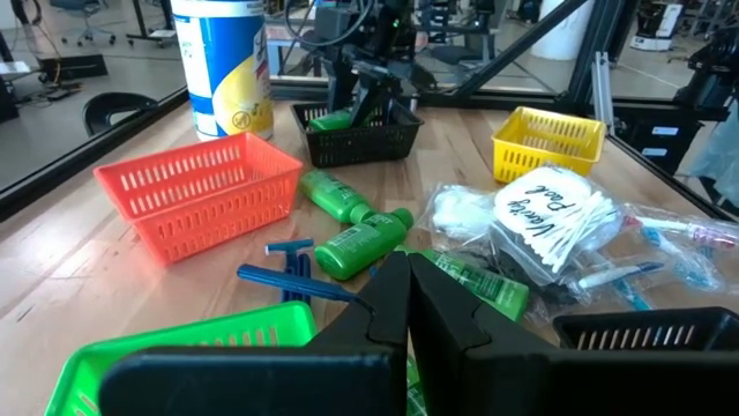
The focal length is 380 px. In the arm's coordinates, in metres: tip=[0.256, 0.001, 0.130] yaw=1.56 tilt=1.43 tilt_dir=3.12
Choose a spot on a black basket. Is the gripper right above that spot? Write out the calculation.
Black basket: pixel (378, 142)
Going straight down, the gripper lands: below the image
Error right in the image: about 0.001 m
Error up in the image: about 0.371 m
Image right, in the arm's axes = (cos(yaw), sin(yaw)) = (cos(1.56), sin(1.56)) = (0.011, 1.000)
Image up, in the arm's axes = (-sin(yaw), cos(yaw)) = (-1.000, 0.011)
Move = error right * image right + error up * image up = 0.001 * (0.011, 1.000) + 0.371 * (-1.000, 0.011) = (-0.371, 0.005) m
Goal = tip + move = (0.256, 0.001) + (-0.371, 0.005) = (-0.115, 0.006) m
Length of the move = sqrt((-0.371)^2 + 0.005^2) = 0.371 m
Lined up (within 0.02 m)? 0.371 >= 0.02, so no
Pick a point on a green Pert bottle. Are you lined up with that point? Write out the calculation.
Green Pert bottle: pixel (335, 197)
Going straight down, the gripper lands: below the image
Error right in the image: about -0.043 m
Error up in the image: about 0.251 m
Image right, in the arm's axes = (cos(yaw), sin(yaw)) = (cos(1.56), sin(1.56)) = (0.011, 1.000)
Image up, in the arm's axes = (-sin(yaw), cos(yaw)) = (-1.000, 0.011)
Move = error right * image right + error up * image up = -0.043 * (0.011, 1.000) + 0.251 * (-1.000, 0.011) = (-0.251, -0.040) m
Goal = tip + move = (0.256, 0.001) + (-0.251, -0.040) = (0.005, -0.039) m
Length of the move = sqrt((-0.251)^2 + (-0.040)^2) = 0.254 m
Lined up (within 0.02 m)? 0.254 >= 0.02, so no
